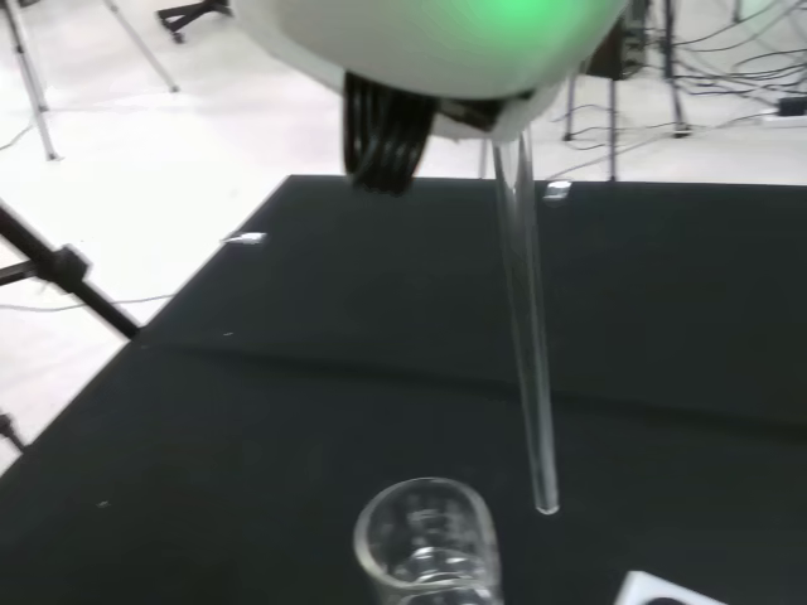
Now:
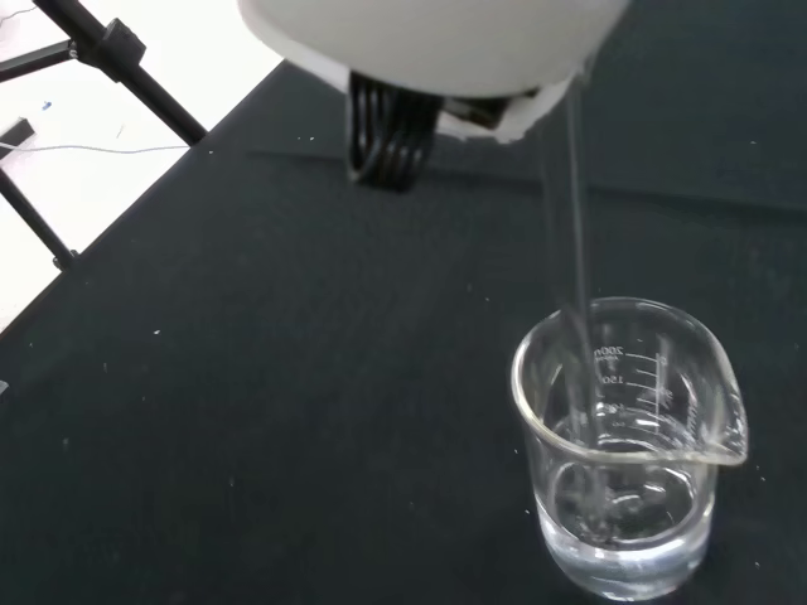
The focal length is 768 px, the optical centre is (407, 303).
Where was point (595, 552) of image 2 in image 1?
out of view
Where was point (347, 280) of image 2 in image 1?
[253, 454]
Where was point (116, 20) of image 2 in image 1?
[67, 246]
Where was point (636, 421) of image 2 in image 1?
[446, 559]
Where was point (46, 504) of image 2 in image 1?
out of view
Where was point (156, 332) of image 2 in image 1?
[99, 504]
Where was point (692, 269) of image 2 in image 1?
[503, 438]
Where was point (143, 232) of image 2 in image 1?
[86, 418]
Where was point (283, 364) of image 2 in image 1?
[201, 527]
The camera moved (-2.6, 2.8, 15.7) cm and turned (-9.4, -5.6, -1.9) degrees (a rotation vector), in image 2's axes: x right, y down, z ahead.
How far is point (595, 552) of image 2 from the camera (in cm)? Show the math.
Match in image 1: out of view, so can't triangulate
Depth: about 27.5 cm
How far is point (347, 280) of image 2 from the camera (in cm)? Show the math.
Match in image 1: (253, 454)
Lens distortion: small
Without the rotation = (253, 454) rotated by (9.4, 5.6, 1.9) degrees = (329, 321)
Disparity in y = 321 - 280 = 41 px
Pixels from centre = 321 - 303 = 18 px
Depth = (focal length * move down - pixels from centre * move ahead) / disparity = (768 * 2.8 - 18 * 15.7) / 41 = (2150.4 - 282.6) / 41 = 1867.8 / 41 = 45.6 cm
